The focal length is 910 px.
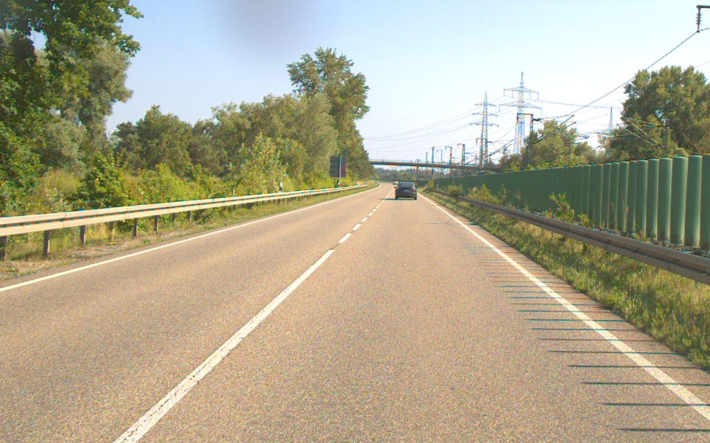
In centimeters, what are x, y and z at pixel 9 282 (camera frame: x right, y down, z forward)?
(-491, 82, 1356)

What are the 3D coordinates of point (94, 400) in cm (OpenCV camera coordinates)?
(-176, 116, 643)

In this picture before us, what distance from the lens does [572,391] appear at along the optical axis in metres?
6.70

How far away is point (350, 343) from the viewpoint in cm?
853

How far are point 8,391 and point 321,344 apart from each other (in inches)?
109

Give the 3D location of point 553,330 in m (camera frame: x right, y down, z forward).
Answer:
(2.08, 1.09, 9.52)

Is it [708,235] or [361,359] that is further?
[708,235]

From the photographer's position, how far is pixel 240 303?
37.4 ft

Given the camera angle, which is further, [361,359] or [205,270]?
[205,270]

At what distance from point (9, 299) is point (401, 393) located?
270 inches

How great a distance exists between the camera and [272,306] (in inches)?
437

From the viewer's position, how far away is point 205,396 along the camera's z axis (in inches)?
254

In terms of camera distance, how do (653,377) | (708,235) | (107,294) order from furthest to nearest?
(107,294), (708,235), (653,377)

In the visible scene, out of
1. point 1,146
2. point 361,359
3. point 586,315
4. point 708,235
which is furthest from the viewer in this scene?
point 1,146

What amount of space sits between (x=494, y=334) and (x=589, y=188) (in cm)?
1113

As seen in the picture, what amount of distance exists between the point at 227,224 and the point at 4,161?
366 inches

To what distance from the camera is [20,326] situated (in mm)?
9520

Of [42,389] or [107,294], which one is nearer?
[42,389]

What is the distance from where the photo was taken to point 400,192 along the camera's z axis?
75585mm

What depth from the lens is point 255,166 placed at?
55158 millimetres

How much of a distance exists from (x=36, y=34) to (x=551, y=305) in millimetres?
14777

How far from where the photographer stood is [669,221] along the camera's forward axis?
13.4 m

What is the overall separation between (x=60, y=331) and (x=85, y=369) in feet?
6.16
